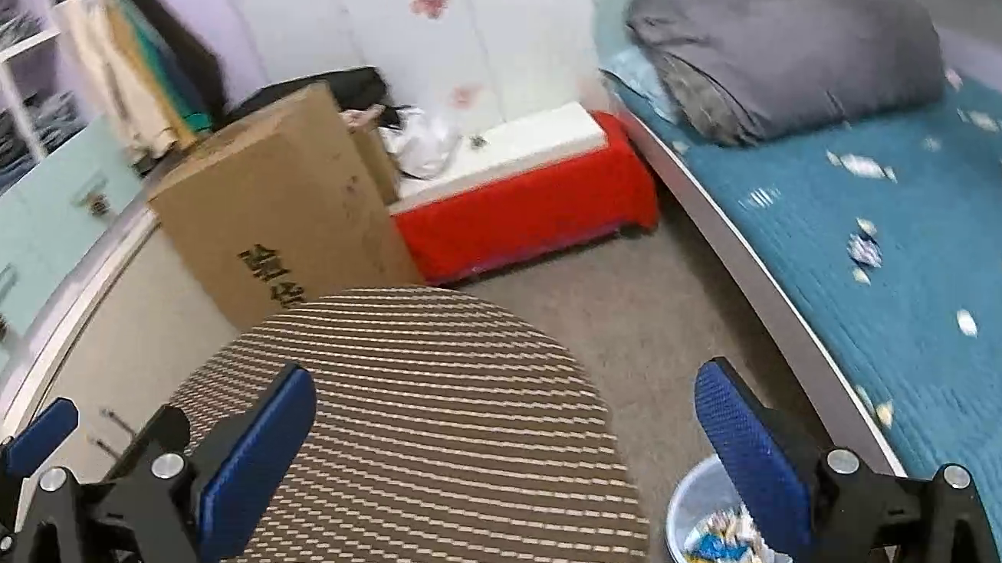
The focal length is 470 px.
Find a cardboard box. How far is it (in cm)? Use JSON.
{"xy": [381, 168], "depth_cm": 134.6}
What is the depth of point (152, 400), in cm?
75.2
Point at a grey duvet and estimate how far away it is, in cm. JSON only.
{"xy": [760, 54], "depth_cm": 92.5}
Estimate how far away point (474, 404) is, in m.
0.359
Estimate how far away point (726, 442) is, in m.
0.093
